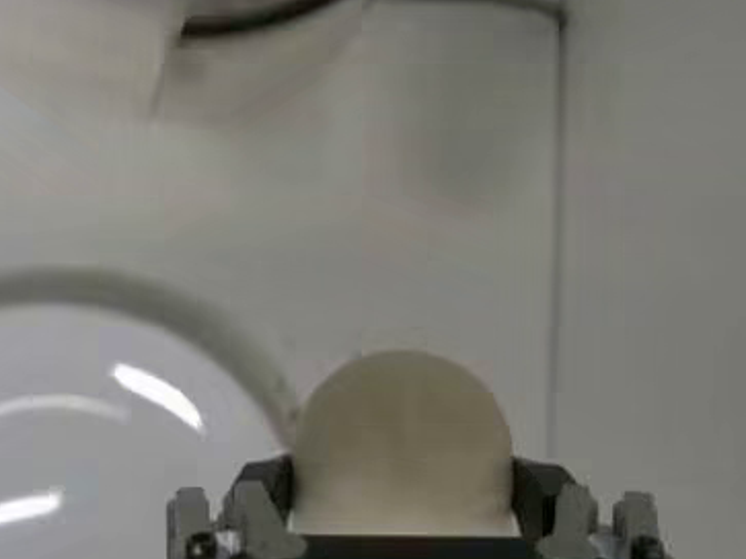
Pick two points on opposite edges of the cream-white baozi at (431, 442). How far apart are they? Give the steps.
Physical size ≈ 7.0 cm
Endpoints: (294, 442), (510, 442)
Apparent size = 510 - 294 = 216 px
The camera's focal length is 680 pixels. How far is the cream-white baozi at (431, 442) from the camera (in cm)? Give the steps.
Distance = focal length * physical size / apparent size = 680 * 7.0 / 216 = 22.0 cm
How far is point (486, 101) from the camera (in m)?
0.496
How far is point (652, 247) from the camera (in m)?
0.511
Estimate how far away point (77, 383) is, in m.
0.413
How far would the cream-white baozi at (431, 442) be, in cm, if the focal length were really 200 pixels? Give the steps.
Distance = focal length * physical size / apparent size = 200 * 7.0 / 216 = 6.5 cm
